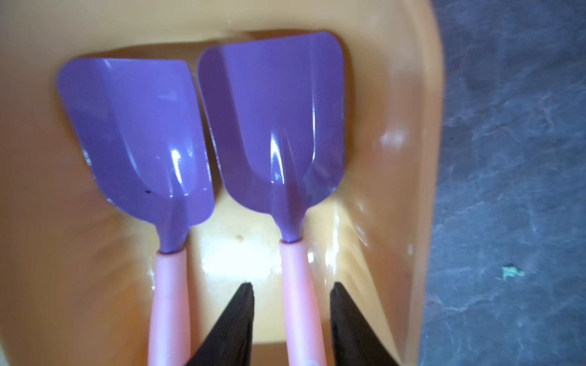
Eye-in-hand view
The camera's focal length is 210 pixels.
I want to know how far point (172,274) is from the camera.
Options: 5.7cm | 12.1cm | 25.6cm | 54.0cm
12.1cm
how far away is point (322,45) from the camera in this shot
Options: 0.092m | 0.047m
0.092m
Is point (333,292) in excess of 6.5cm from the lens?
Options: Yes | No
Yes
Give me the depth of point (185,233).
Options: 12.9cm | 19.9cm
12.9cm
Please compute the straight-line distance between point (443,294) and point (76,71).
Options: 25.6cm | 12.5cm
25.6cm
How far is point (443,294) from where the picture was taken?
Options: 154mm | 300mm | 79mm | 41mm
154mm
